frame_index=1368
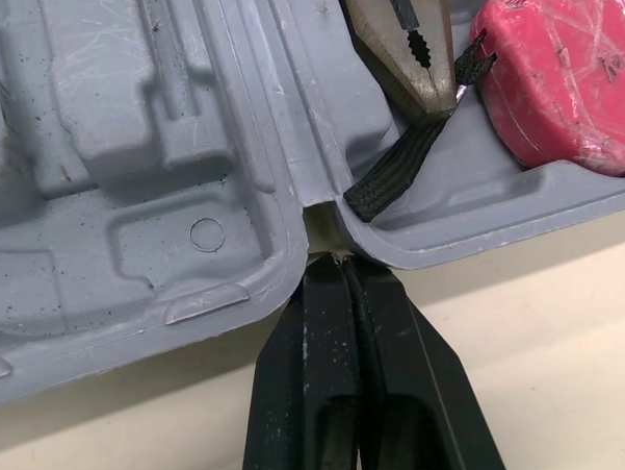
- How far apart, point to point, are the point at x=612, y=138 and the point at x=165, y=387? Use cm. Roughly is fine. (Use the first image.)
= 12
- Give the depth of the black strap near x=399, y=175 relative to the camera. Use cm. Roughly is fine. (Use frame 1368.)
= 9
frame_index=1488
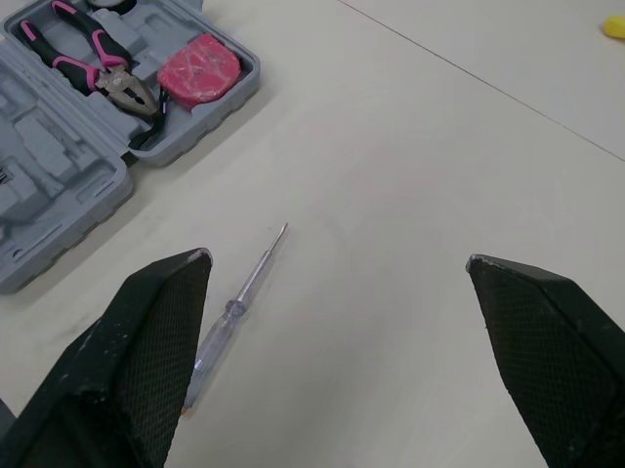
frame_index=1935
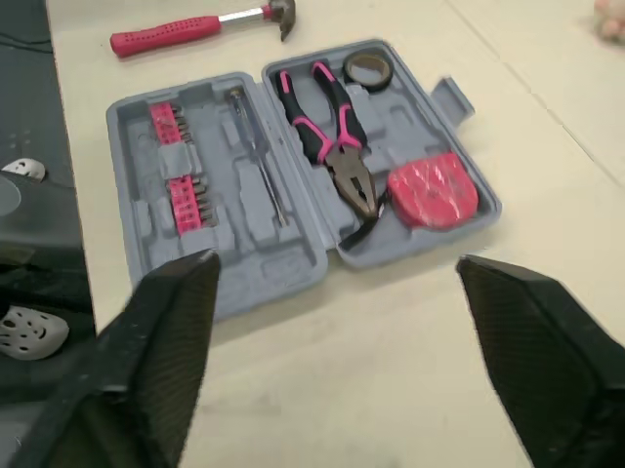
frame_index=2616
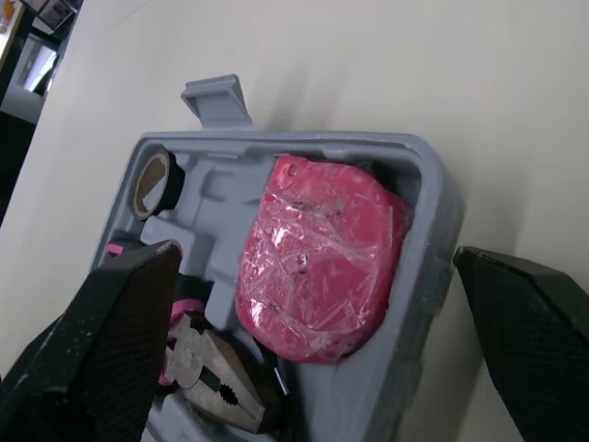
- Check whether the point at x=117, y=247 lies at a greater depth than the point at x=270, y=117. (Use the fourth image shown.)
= yes
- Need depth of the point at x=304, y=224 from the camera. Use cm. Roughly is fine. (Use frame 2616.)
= 11
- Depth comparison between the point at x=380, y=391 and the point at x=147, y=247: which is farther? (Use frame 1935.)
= point at x=147, y=247
